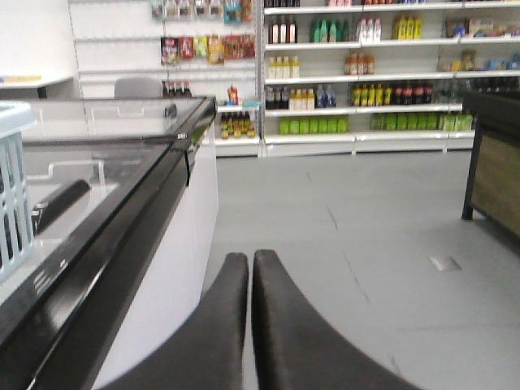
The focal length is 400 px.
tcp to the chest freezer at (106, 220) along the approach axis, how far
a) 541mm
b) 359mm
b)
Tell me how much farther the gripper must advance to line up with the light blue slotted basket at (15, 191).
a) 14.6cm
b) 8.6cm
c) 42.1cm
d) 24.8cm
d)
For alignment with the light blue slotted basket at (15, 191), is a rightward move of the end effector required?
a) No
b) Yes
a)
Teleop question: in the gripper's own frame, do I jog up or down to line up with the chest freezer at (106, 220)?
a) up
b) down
b)
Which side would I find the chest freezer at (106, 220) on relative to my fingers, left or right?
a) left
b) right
a)
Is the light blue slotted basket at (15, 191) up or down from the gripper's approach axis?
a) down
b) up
a)
